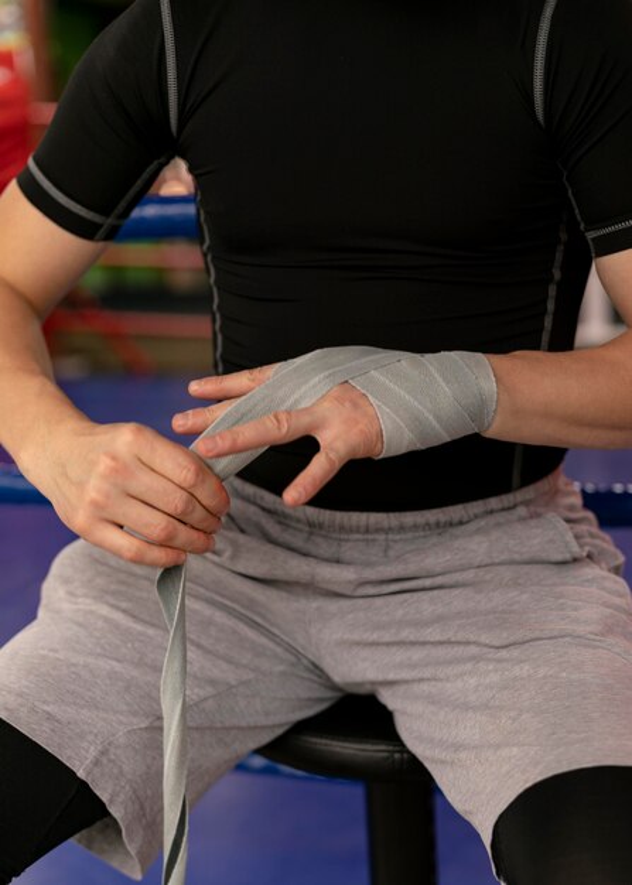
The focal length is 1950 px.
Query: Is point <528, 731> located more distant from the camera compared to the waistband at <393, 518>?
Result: no
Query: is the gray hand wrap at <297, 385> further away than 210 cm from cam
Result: no
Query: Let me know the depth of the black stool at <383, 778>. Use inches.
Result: It's roughly 68.8 in from the lens.
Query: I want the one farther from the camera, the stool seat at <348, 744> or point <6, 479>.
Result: I think point <6, 479>.
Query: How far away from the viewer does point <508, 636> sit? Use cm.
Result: Looks like 170.2 cm.
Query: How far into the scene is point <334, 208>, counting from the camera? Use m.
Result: Roughly 1.857 m from the viewpoint.
